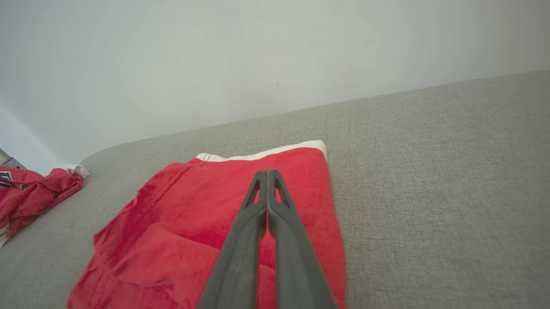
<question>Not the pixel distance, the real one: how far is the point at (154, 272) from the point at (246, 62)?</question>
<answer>48.5 centimetres</answer>
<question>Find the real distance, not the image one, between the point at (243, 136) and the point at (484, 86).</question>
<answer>33.8 centimetres</answer>
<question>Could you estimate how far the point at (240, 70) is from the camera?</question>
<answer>51.1 centimetres</answer>
